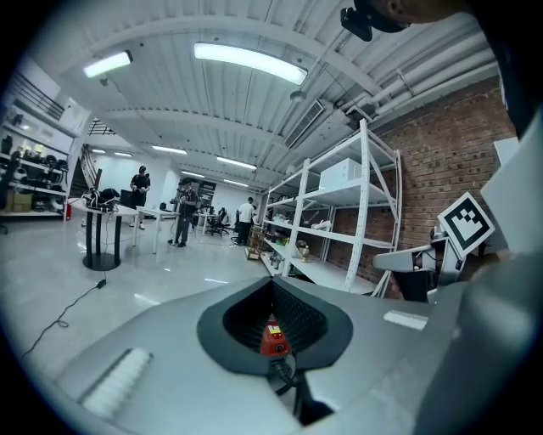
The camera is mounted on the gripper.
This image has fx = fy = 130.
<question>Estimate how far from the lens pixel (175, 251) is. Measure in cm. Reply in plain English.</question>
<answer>Roughly 222 centimeters.</answer>
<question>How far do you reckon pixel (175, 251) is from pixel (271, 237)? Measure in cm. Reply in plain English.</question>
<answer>Just about 207 centimeters.</answer>
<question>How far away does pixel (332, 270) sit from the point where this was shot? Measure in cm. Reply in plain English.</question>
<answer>Roughly 134 centimeters.</answer>
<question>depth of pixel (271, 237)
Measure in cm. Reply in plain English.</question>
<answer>Somewhere near 273 centimeters.</answer>
